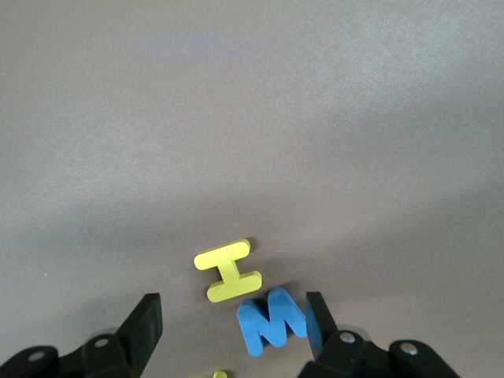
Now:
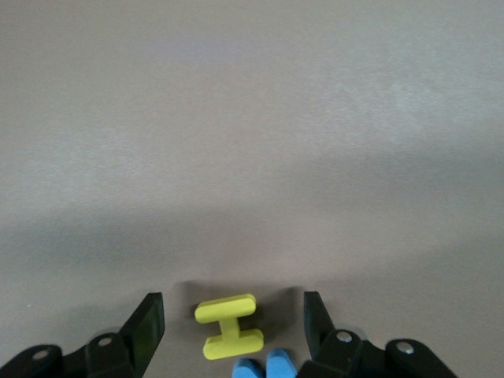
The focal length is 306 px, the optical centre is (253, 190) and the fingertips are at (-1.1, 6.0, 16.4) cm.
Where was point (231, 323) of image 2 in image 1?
[230, 266]
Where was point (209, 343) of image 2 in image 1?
[212, 288]
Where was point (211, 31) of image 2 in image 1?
out of view
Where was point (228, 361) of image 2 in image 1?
[232, 303]
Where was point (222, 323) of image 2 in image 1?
[221, 267]
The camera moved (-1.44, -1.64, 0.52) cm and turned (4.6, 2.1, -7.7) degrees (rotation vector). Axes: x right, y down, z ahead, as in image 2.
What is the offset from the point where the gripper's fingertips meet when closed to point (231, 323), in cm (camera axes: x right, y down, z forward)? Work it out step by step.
Match in image 1: (230, 266)
Lens distortion: small
Without the rotation = (230, 266) rotated by (-4.6, -2.1, 7.7) degrees = (206, 288)
Parallax in y = 288 - 323 = -35 px
Pixels from centre = 288 - 190 = 98 px
Depth = (focal length * move down - pixels from centre * move ahead) / parallax = (306 * (-1.64) - 98 * 0.52) / (-35) = (-501.84 - 50.96) / (-35) = -552.8 / (-35) = 15.8 cm
Right of the camera = (x - centre x) * depth / focal length = (231 - 253) * 15.8 / 306 = -1.1 cm
Down from the camera = (y - centre y) * depth / focal length = (323 - 190) * 15.8 / 306 = 6.9 cm
Offset = (right, down, depth) - fingertips = (-1.1, 6.9, 15.8) - (-1.1, 6.0, 16.4) = (0.0, 0.9, -0.6) cm
Between the fingers? yes
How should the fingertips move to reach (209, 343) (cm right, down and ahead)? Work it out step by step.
Match in image 1: (212, 288)
Lens distortion: small
Without the rotation = (212, 288) rotated by (-4.6, -2.1, 7.7) degrees = (184, 309)
Parallax in y = 309 - 343 = -34 px
Pixels from centre = 309 - 190 = 119 px
Depth = (focal length * move down - pixels from centre * move ahead) / parallax = (306 * (-1.64) - 119 * 0.52) / (-34) = (-501.84 - 61.88) / (-34) = -563.72 / (-34) = 16.6 cm
Right of the camera = (x - centre x) * depth / focal length = (209 - 253) * 16.6 / 306 = -2.4 cm
Down from the camera = (y - centre y) * depth / focal length = (343 - 190) * 16.6 / 306 = 8.3 cm
Offset = (right, down, depth) - fingertips = (-2.4, 8.3, 16.6) - (-1.1, 6.0, 16.4) = (-1.3, 2.3, 0.2) cm
Between the fingers? no
